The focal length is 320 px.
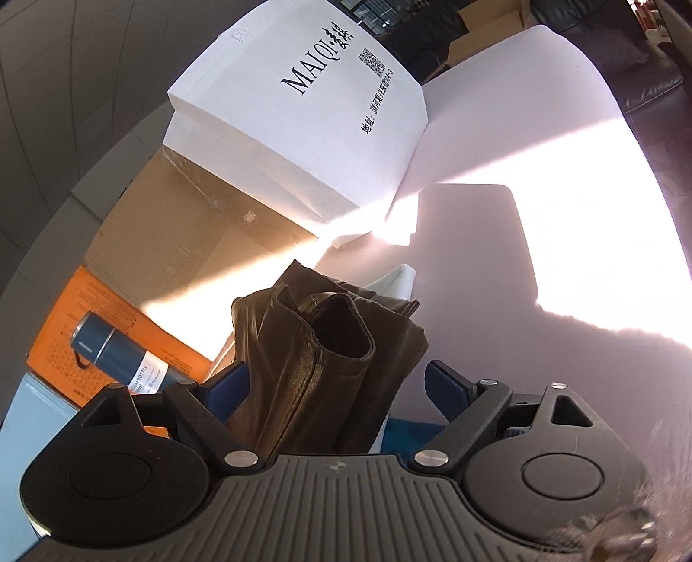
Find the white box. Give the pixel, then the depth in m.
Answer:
(303,121), 0.294 m

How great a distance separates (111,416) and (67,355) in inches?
17.71

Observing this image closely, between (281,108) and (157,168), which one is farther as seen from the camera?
(157,168)

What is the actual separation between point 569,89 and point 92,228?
4.395 metres

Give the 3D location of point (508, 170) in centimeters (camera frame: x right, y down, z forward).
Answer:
(14.2, -9.6, 22.5)

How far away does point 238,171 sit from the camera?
13.07 inches

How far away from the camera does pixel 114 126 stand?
110.12 inches

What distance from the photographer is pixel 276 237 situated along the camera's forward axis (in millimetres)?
466

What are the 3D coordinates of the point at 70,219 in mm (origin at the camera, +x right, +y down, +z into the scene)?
(-3290, -853, 2933)

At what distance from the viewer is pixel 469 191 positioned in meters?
0.253

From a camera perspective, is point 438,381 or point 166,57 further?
point 166,57

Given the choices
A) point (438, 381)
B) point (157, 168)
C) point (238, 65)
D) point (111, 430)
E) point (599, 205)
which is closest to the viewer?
point (111, 430)

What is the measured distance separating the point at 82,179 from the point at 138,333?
13.682ft

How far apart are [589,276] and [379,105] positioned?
326 mm

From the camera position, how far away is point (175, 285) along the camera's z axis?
1.369 ft

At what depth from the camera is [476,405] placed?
77 millimetres

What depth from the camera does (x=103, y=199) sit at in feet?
10.481

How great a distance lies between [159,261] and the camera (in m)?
0.404
